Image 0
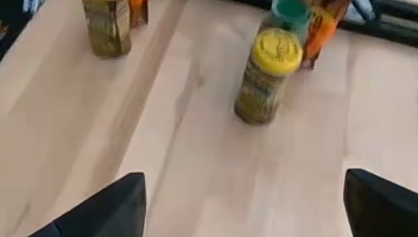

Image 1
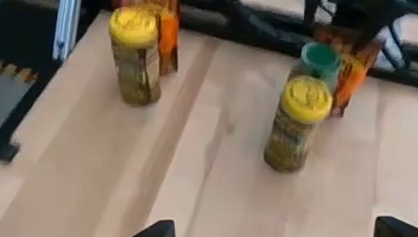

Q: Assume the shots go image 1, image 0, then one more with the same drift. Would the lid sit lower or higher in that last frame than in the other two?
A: Higher
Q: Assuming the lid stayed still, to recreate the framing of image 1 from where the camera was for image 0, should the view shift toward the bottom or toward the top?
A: Toward the top
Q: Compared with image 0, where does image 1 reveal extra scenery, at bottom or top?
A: Top
